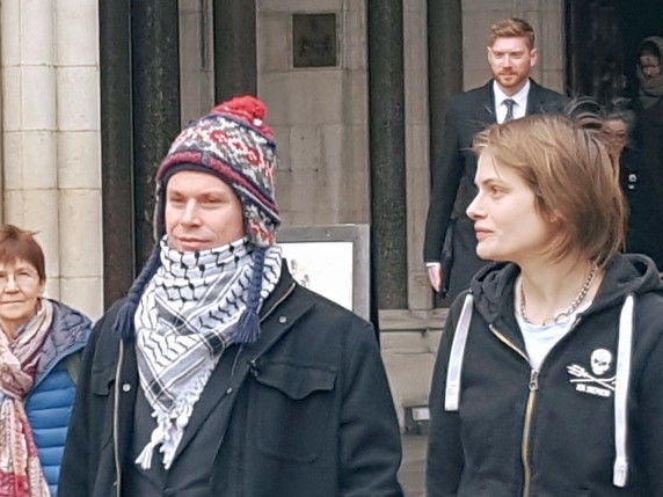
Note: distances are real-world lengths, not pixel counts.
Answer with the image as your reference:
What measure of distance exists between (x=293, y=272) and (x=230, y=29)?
4.96m

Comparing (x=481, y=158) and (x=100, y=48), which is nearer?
(x=481, y=158)

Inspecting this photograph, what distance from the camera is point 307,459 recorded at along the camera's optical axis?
437cm

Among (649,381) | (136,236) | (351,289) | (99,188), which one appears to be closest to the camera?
(649,381)

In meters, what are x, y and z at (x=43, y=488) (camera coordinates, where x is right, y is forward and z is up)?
(-0.84, 6.22, -0.70)

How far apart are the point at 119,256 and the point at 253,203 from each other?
22.5 ft

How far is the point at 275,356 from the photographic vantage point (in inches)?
173

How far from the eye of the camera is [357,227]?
683cm

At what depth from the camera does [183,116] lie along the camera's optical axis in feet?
42.2

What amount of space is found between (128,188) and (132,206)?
205 millimetres

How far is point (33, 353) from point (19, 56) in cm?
390

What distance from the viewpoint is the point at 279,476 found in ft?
14.3

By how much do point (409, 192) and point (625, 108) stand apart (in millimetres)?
1833

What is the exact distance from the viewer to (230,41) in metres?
11.7

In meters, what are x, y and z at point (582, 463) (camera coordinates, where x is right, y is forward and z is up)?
(0.47, 3.99, -0.40)

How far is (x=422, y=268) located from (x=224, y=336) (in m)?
8.42

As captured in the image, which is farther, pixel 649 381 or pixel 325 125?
pixel 325 125

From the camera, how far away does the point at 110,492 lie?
4373 mm

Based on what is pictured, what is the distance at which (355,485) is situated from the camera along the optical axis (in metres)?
4.39

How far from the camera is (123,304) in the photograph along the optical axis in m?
4.50

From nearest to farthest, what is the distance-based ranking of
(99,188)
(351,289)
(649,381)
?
(649,381) → (351,289) → (99,188)

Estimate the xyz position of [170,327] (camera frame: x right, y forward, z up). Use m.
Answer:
(-0.33, 4.43, -0.16)

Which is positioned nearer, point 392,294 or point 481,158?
point 481,158
